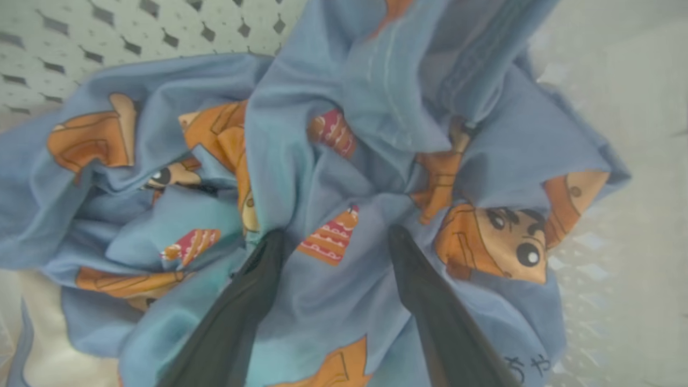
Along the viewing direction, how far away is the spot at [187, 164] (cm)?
In this image, the depth of the spot at [187, 164] is roughly 11.5 cm.
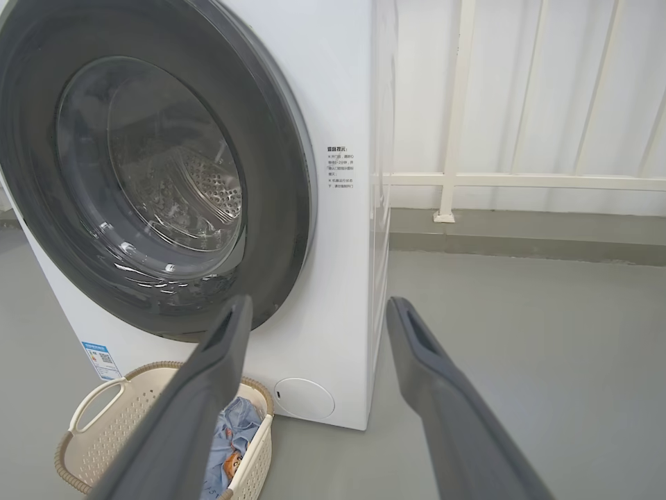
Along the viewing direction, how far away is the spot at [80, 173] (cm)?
In this image, the depth of the spot at [80, 173] is roughly 47.8 cm.
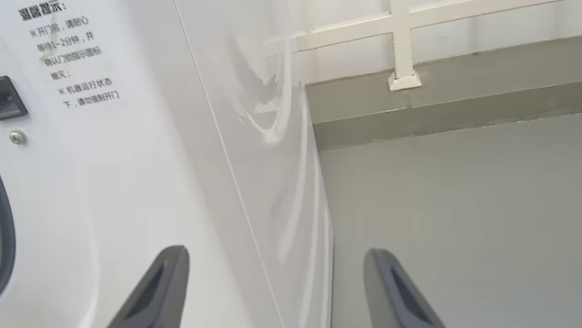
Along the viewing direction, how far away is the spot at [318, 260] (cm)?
In this image, the depth of the spot at [318, 260] is roughly 57.3 cm.
